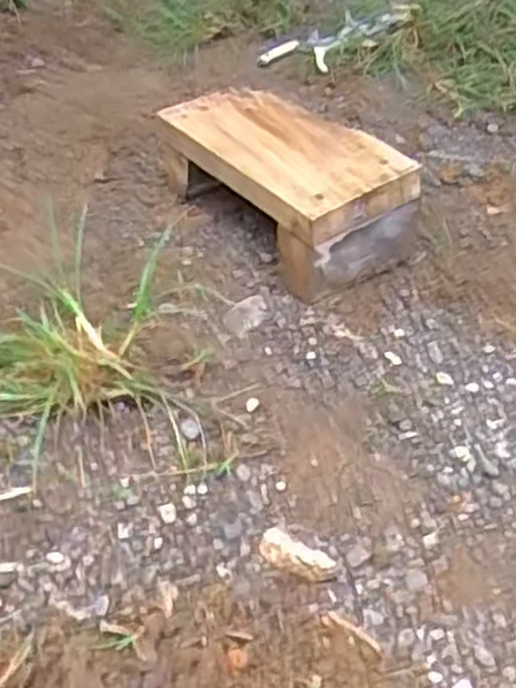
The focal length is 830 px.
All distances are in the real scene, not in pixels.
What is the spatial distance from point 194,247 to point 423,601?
45.7cm

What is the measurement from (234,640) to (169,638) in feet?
0.140

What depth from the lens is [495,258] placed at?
2.924ft

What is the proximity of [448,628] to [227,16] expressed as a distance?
3.472ft

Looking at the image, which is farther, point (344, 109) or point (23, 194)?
point (344, 109)

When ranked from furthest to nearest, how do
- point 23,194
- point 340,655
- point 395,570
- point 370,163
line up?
point 23,194 → point 370,163 → point 395,570 → point 340,655

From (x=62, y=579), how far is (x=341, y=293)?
39.8 centimetres

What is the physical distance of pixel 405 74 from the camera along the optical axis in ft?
3.976

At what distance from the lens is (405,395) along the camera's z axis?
29.19 inches

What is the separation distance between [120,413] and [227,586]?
0.618 feet

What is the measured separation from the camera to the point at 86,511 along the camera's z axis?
2.105ft

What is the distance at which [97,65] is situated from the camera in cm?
123.5

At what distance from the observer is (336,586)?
1.941 feet

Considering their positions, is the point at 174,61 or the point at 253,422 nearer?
the point at 253,422

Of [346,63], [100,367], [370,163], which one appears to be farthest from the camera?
[346,63]

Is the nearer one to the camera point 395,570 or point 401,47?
point 395,570

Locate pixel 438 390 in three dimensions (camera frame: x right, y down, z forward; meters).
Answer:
(0.164, 0.042, 0.746)

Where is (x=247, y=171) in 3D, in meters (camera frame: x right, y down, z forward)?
(-0.010, -0.174, 0.824)

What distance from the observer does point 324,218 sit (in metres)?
0.768

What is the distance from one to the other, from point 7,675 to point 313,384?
33.9 cm

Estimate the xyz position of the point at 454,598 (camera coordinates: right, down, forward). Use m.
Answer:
(0.138, 0.178, 0.588)

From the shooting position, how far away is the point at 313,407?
72.6 cm

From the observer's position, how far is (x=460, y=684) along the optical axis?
1.764 feet
